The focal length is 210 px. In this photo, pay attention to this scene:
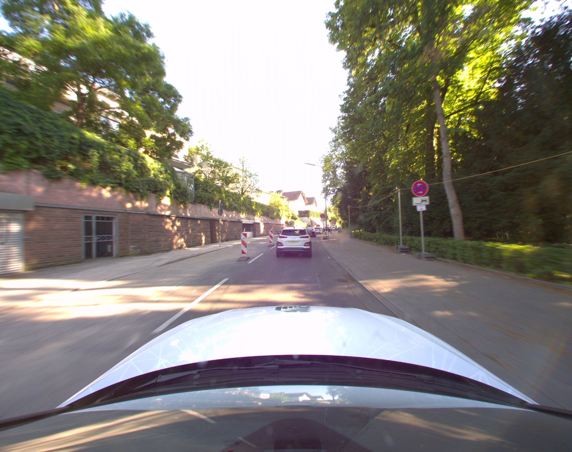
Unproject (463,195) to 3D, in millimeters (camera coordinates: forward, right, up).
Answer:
(9813, 7939, 1334)

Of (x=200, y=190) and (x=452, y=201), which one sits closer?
(x=452, y=201)

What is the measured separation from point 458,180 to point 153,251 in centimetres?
1608

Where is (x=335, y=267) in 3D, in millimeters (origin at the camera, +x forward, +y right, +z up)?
(8221, 1764, -1612)

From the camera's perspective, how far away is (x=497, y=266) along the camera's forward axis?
5995 mm

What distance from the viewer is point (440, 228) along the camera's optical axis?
10.9 metres

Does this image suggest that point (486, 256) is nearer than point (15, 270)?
Yes

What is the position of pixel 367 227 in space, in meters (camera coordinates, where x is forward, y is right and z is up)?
(21.19, 7.65, -0.28)

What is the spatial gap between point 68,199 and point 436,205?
16516 mm

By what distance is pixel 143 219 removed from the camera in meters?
11.7

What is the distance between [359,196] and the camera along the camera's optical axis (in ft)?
81.6

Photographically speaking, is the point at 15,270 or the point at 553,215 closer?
the point at 15,270

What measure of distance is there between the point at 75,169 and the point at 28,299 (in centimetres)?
638

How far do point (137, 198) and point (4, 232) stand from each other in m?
5.26

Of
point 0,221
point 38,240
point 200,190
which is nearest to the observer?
point 0,221

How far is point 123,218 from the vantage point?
11.2 meters

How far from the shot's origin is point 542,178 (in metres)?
7.57

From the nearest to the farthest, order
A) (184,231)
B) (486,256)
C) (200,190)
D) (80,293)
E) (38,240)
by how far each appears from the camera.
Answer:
1. (80,293)
2. (486,256)
3. (38,240)
4. (184,231)
5. (200,190)

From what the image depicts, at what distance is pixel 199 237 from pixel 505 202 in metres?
18.6

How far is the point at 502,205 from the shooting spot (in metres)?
8.63

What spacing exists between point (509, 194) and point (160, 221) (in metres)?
17.3

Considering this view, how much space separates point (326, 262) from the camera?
9.32 metres

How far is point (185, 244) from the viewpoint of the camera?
15404mm
